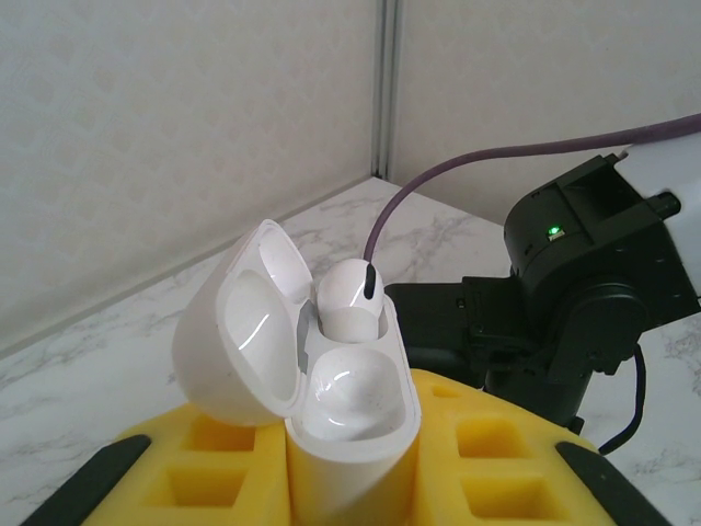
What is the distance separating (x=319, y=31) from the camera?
0.681 meters

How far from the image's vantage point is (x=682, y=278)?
183 millimetres

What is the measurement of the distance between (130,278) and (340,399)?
0.623 meters

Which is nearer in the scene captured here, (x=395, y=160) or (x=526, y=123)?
(x=526, y=123)

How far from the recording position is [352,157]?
87.9cm

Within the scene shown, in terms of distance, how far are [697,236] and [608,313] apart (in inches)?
1.80

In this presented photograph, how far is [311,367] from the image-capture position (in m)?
0.068

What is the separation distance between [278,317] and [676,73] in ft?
2.275

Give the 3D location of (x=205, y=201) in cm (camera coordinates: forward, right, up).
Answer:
(65.3, -21.6, 9.4)

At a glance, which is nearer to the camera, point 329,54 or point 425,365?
point 425,365

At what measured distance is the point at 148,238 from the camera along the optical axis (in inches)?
23.88

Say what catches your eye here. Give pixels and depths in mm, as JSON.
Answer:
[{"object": "white charging case", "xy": [330, 384], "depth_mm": 67}]

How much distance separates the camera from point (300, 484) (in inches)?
2.39

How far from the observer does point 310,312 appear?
86 mm

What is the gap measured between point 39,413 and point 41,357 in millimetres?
85

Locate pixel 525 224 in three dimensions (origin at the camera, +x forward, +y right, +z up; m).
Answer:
(0.219, 0.091, 0.020)

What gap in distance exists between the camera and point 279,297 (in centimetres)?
7.7

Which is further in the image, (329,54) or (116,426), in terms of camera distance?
(329,54)
